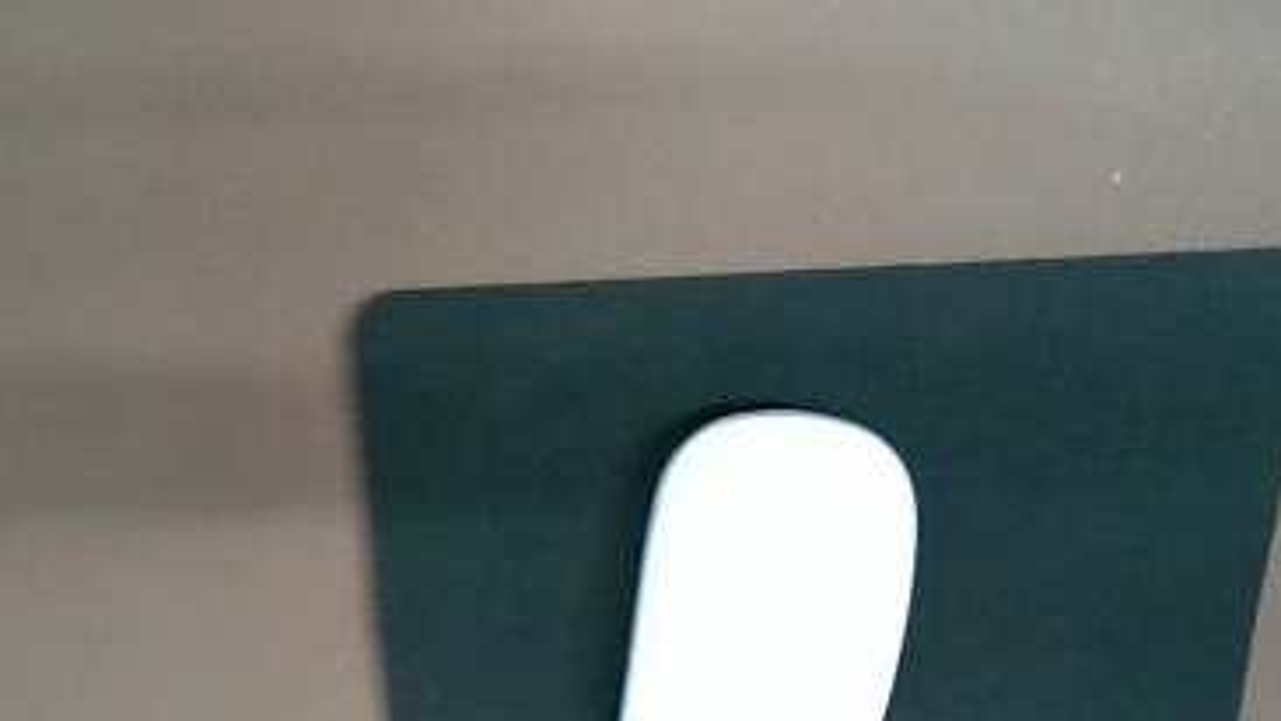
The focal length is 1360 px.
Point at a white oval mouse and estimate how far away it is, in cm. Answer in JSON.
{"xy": [764, 628], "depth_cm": 29.3}
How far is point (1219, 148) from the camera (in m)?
0.274
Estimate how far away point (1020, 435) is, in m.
0.297
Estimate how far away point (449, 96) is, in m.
0.266
